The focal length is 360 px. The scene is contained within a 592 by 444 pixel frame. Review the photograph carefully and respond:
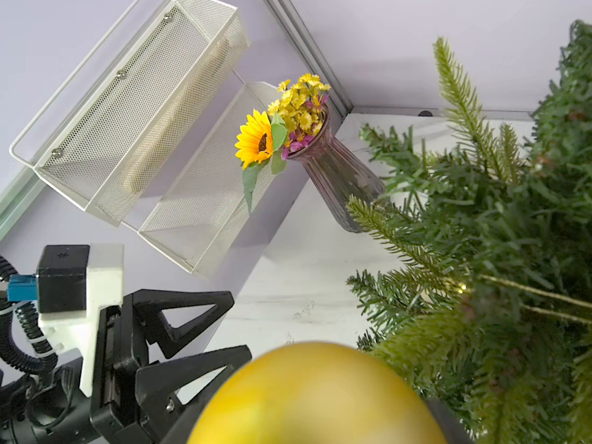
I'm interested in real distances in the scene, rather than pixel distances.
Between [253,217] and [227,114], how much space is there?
20.4 cm

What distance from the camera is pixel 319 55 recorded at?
780 millimetres

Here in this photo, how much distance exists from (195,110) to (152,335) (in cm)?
31.2

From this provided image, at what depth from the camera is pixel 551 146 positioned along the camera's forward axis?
119mm

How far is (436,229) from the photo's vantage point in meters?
0.15

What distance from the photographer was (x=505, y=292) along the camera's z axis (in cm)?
10.0

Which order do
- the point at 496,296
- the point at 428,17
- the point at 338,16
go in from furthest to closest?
the point at 338,16 → the point at 428,17 → the point at 496,296

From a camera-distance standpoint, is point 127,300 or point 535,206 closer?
point 535,206

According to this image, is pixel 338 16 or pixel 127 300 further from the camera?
pixel 338 16

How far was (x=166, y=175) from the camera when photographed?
632 millimetres

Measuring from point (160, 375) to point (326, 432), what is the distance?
0.695ft

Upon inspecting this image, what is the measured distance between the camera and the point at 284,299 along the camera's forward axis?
67.3 centimetres

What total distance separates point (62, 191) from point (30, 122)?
11.3 centimetres

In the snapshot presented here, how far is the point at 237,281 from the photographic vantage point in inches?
30.25

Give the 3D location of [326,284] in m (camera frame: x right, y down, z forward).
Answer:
(0.055, 0.103, 0.633)

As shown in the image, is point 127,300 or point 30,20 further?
point 30,20

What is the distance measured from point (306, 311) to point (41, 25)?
546 mm

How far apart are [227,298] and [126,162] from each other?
9.08 inches

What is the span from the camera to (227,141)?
0.67 meters

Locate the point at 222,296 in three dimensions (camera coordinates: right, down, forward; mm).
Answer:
(-66, 62, 331)

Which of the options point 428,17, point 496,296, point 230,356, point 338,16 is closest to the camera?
point 496,296

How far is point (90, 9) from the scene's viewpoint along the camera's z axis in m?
0.53

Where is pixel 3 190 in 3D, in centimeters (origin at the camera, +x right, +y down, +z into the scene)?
(-39.5, -3.9, 50.8)
